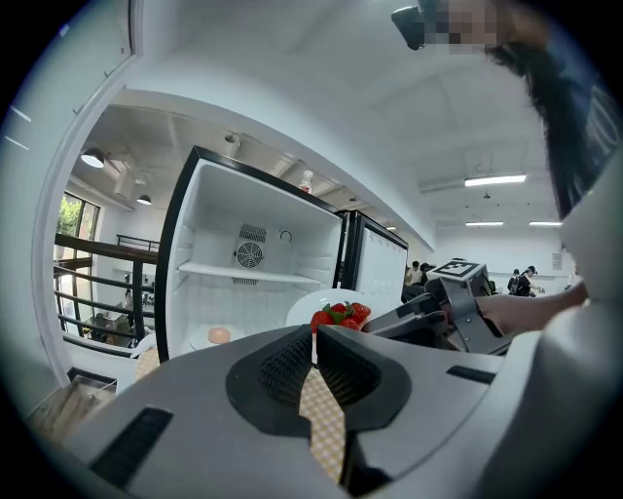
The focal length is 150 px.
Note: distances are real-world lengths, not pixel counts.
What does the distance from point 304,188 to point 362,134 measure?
7.252 feet

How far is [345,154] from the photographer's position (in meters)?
1.612

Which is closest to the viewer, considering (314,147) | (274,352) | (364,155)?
(274,352)

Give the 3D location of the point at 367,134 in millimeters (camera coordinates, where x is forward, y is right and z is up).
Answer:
(1963, 892, 1918)

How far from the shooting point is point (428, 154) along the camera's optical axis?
2.306m

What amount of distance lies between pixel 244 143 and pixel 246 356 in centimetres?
380.5

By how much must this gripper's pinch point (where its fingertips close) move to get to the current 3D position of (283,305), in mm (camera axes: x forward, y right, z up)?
(423, -119, -156)

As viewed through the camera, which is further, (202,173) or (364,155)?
(364,155)

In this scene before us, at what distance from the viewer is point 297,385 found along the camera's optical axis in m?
0.079

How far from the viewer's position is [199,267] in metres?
0.272

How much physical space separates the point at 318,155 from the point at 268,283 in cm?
142.1

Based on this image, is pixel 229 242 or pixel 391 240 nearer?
pixel 229 242

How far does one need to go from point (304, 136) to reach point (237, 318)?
62.87 inches

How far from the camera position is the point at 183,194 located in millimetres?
190

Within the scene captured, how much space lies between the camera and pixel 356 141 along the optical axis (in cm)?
178.1

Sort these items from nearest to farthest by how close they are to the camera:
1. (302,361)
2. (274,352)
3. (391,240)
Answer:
(274,352) → (302,361) → (391,240)

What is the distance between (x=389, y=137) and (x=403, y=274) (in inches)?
120.93

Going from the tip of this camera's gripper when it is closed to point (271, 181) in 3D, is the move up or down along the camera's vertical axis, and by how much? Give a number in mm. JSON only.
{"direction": "up", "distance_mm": 198}

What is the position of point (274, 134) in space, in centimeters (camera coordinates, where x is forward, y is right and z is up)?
(112.1, -34.9, 105.9)

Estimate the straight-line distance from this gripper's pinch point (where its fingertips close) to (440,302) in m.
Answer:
0.147

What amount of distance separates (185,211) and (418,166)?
4099mm

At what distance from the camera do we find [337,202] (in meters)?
4.380

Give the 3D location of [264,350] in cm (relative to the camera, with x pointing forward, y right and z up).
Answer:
(6.8, -2.6, -5.4)

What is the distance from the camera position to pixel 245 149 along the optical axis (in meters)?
2.813

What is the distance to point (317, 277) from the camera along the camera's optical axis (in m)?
0.449

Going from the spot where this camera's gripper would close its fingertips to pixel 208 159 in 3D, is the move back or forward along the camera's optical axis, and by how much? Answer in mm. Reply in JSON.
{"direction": "forward", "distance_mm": 97}

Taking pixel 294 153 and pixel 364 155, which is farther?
pixel 364 155
